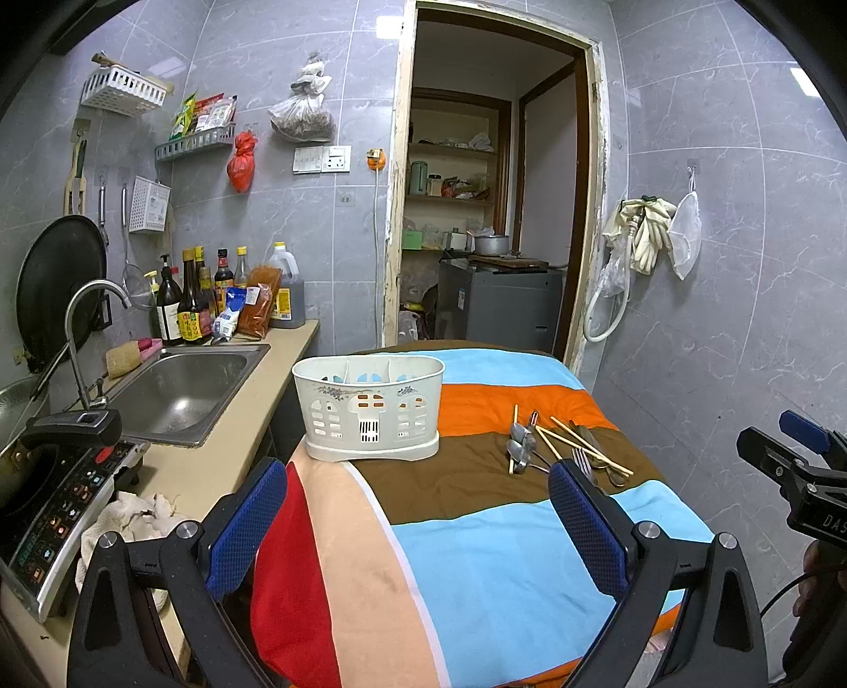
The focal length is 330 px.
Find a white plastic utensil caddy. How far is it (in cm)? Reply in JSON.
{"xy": [375, 405], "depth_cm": 37.7}
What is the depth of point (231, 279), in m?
0.850
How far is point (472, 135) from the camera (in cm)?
187.6
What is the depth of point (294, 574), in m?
0.248
